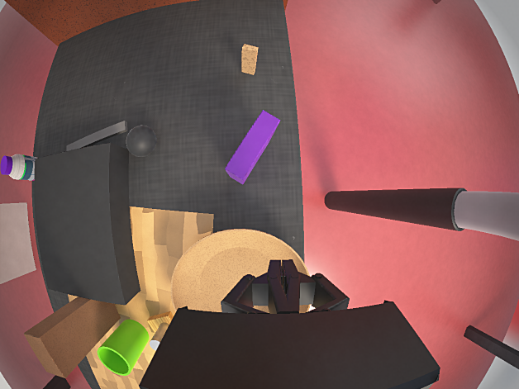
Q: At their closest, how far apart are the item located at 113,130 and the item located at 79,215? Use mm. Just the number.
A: 8
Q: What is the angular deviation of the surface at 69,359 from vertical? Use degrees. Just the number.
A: 0
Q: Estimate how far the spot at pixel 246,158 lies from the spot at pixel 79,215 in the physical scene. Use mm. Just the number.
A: 235
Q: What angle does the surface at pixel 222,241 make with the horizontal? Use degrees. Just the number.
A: 39
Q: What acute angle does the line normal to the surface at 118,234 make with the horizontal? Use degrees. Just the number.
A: 0
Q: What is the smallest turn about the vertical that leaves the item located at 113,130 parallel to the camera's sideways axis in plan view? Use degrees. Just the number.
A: 12
